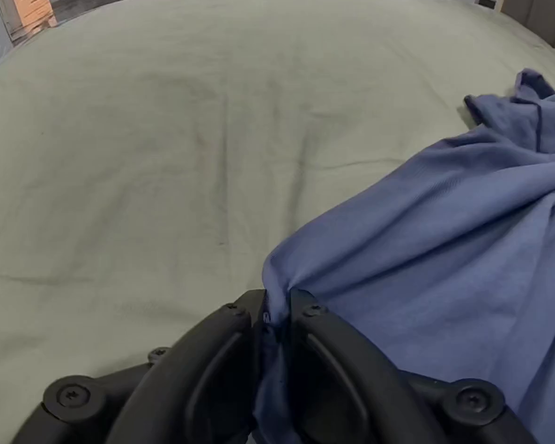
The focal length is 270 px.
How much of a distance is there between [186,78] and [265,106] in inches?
3.90

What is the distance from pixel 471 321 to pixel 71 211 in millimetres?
267

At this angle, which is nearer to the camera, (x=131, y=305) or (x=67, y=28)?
(x=131, y=305)

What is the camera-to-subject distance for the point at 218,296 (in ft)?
0.413

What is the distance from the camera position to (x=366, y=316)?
140mm

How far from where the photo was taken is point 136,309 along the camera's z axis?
4.76 inches

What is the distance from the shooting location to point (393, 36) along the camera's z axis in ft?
0.959

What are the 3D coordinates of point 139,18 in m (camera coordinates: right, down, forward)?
(-0.284, -0.397, 0.378)

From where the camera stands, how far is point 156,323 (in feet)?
0.388

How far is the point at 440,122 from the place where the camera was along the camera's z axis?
0.624 ft

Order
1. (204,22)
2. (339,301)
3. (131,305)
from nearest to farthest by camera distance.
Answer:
(131,305) < (339,301) < (204,22)

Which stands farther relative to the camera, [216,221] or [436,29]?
[436,29]

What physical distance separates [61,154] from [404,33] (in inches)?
18.36

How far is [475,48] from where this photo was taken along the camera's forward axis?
0.305m

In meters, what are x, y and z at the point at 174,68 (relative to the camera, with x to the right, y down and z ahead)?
(-0.113, -0.162, 0.241)

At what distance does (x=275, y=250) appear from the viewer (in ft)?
0.457

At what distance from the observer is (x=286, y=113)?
7.60 inches

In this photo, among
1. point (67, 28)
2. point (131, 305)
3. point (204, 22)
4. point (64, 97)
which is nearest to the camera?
point (131, 305)

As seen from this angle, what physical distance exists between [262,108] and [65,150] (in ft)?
0.593

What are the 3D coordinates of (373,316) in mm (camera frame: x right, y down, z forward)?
(53, 55, 140)

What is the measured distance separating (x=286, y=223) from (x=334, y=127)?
0.291 feet

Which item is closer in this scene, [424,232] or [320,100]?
[424,232]

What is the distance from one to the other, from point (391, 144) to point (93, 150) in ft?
0.769
